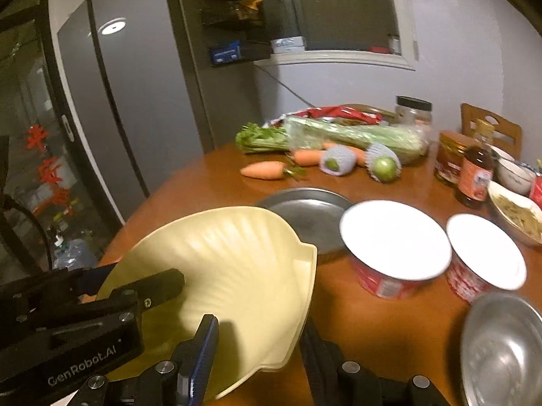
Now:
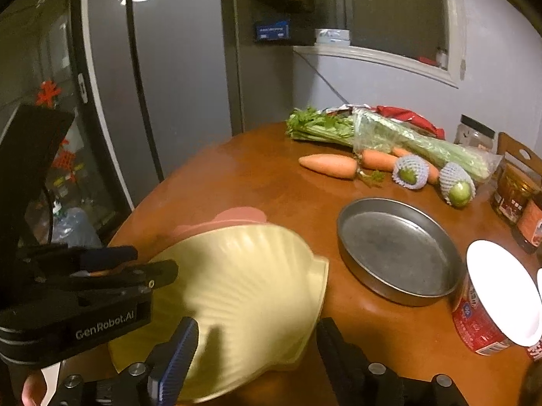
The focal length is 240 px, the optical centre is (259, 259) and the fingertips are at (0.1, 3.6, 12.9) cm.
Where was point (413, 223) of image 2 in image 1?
[323, 202]
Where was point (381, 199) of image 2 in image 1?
[294, 190]
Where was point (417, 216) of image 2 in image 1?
[325, 196]
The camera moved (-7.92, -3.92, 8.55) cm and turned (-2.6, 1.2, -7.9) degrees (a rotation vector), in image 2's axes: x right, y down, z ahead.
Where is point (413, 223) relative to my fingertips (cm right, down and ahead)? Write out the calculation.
Same point in image 1: (323, 202)
Lens distortion: too large to triangulate
Depth by eye ≈ 23.6 cm
Right of the camera ≈ 17.8 cm
Down from the camera ≈ -4.2 cm
From the fingertips = (right, down, depth) - fingertips = (17.8, -4.2, 23.6) - (0.1, 3.6, 12.9) = (17.7, -7.8, 10.7) cm
Is that point where the fingertips would close? no
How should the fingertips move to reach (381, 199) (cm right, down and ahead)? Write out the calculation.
Same point in image 1: (294, 190)
Lens distortion: too large to triangulate
Depth by eye ≈ 24.2 cm
Right of the camera ≈ 13.8 cm
Down from the camera ≈ -6.8 cm
From the fingertips = (right, down, depth) - fingertips = (13.8, -6.8, 24.2) - (0.1, 3.6, 12.9) = (13.7, -10.4, 11.3) cm
Is that point where the fingertips would close? no
